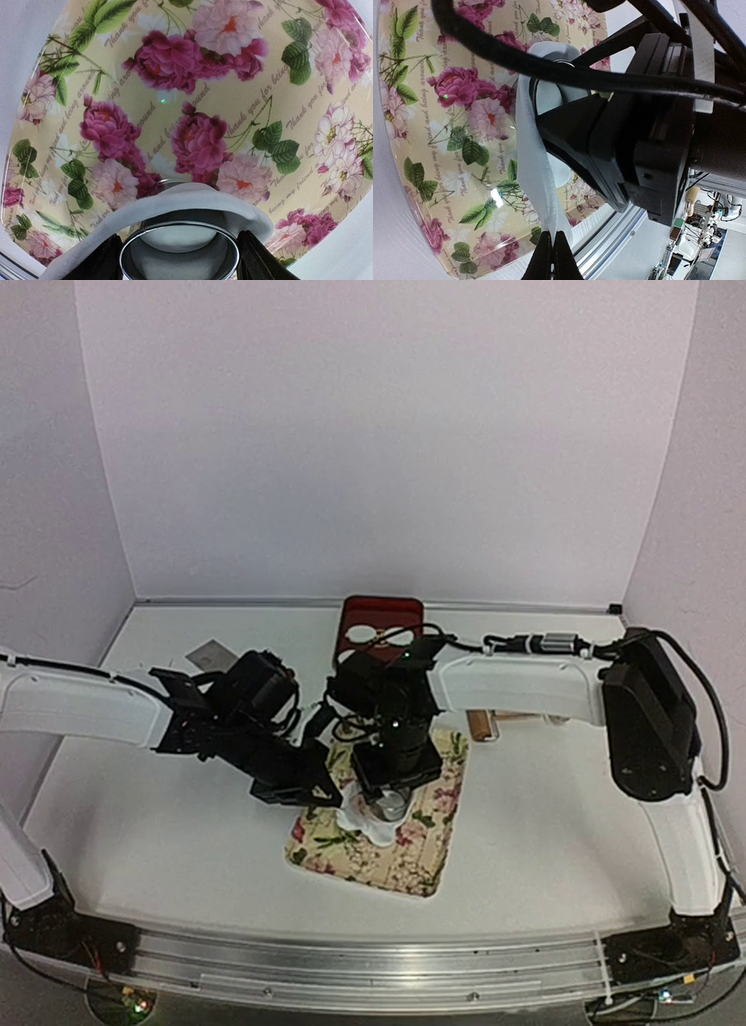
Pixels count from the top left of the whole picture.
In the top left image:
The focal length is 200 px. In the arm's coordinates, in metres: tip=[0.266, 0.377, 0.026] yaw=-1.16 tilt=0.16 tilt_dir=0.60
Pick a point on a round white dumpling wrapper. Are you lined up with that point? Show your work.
Round white dumpling wrapper: at (178, 238)
Where the gripper would land: (187, 211)
Offset right in the image: about -0.005 m
Offset up in the image: about -0.015 m
Image right, in the arm's axes = (cos(yaw), sin(yaw)) = (cos(-1.16), sin(-1.16)) = (0.399, -0.917)
Image up, in the arm's axes = (-sin(yaw), cos(yaw)) = (0.917, 0.399)
Move = offset right * image right + offset up * image up = -0.005 * (0.399, -0.917) + (-0.015) * (0.917, 0.399) = (-0.016, -0.001) m
Goal = tip + move = (0.266, 0.377) + (-0.016, -0.001) = (0.250, 0.376) m
Length of the move = sqrt((-0.016)^2 + (-0.001)^2) = 0.016 m
Lined up (within 0.02 m)? 0.016 < 0.02, so yes
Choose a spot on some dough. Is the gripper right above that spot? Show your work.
Dough: at (186, 201)
Where the gripper would land: (187, 211)
Offset right in the image: about 0.000 m
Offset up in the image: about 0.022 m
Image right, in the arm's axes = (cos(yaw), sin(yaw)) = (cos(-1.16), sin(-1.16)) = (0.399, -0.917)
Image up, in the arm's axes = (-sin(yaw), cos(yaw)) = (0.917, 0.399)
Move = offset right * image right + offset up * image up = 0.000 * (0.399, -0.917) + 0.022 * (0.917, 0.399) = (0.020, 0.009) m
Goal = tip + move = (0.266, 0.377) + (0.020, 0.009) = (0.286, 0.386) m
Length of the move = sqrt(0.020^2 + 0.009^2) = 0.022 m
Lined up (within 0.02 m)? 0.022 >= 0.02, so no
